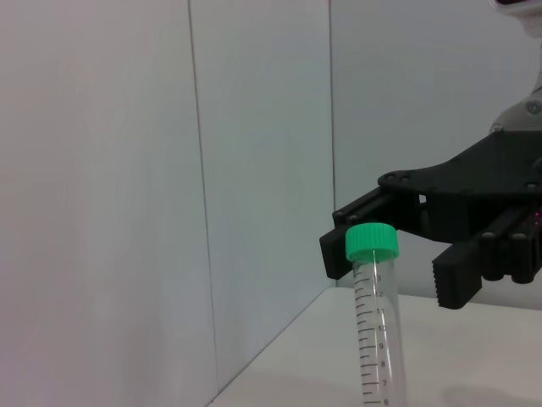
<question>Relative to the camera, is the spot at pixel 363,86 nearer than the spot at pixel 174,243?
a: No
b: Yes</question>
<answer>a</answer>
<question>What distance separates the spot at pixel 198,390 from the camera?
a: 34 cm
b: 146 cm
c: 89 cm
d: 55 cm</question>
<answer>d</answer>
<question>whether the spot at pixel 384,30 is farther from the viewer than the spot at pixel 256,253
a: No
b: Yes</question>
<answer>b</answer>
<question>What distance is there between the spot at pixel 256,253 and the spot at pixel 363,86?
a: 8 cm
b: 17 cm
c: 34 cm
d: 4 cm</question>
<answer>c</answer>
